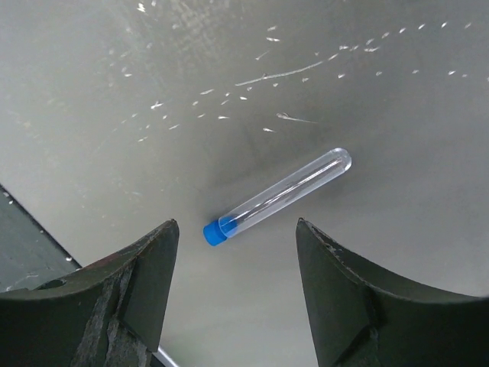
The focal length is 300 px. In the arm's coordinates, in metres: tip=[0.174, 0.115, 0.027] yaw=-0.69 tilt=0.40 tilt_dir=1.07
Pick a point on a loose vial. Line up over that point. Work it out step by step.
Loose vial: pixel (279, 195)
Going straight down, the gripper lands at: (240, 205)
Error right in the picture ≈ 0.021 m
Error up in the picture ≈ 0.008 m
Picture right, in the arm's axes = (cos(yaw), sin(yaw)) = (cos(-0.69), sin(-0.69)) = (0.771, -0.637)
Picture up, in the arm's axes = (-sin(yaw), cos(yaw)) = (0.637, 0.771)
Move = error right · picture right + error up · picture up = 0.021 · (0.771, -0.637) + 0.008 · (0.637, 0.771) = (0.021, -0.007) m
New position = tip + move = (0.174, 0.115) + (0.021, -0.007) = (0.195, 0.108) m
Length of the move = √(0.021² + (-0.007)²) = 0.022 m
Lined up before moving (within 0.02 m)? 0.022 ≥ 0.02, so no
